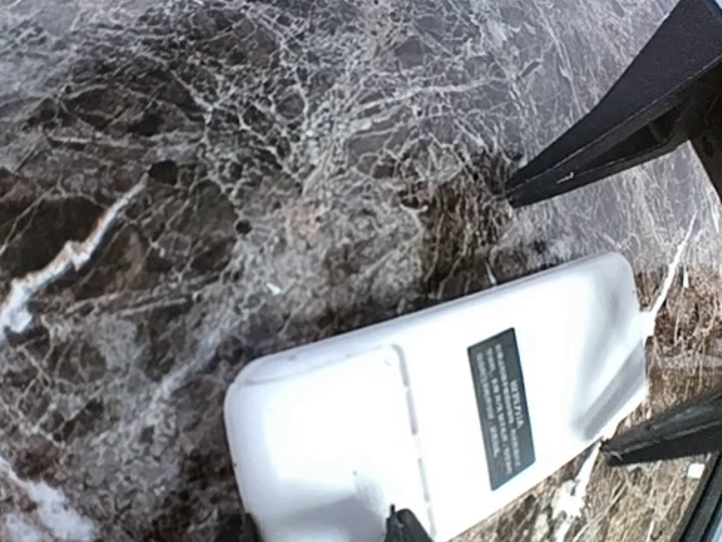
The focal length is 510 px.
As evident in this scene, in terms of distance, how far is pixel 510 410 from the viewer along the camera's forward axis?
0.117 metres

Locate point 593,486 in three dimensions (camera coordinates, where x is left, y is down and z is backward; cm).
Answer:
(-8.7, 7.8, -16.3)

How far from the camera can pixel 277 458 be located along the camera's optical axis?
0.285 ft

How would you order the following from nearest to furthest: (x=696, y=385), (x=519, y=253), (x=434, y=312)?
(x=434, y=312) < (x=519, y=253) < (x=696, y=385)

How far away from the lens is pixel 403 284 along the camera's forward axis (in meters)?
0.128

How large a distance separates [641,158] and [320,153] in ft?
0.348

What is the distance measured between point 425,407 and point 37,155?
0.312 feet

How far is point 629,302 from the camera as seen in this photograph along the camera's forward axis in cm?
15.1

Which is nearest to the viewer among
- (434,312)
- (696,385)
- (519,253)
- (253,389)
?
(253,389)

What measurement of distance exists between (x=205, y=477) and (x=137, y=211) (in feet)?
0.185

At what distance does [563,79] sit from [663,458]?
0.146 meters

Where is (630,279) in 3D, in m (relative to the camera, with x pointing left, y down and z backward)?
(-0.089, 0.003, -0.153)

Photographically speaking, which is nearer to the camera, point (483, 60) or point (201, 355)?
point (201, 355)

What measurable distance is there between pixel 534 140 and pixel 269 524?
0.474ft

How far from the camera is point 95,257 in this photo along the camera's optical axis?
3.53 inches

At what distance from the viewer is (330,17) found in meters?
0.128

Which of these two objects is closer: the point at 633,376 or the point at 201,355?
the point at 201,355

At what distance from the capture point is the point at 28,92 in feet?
0.279

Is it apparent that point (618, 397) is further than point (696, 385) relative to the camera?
No

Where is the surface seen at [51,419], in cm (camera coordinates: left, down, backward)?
(5.8, 2.9, -8.1)

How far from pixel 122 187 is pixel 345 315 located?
5.7cm

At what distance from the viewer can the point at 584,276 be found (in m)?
0.138

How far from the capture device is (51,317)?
0.084m
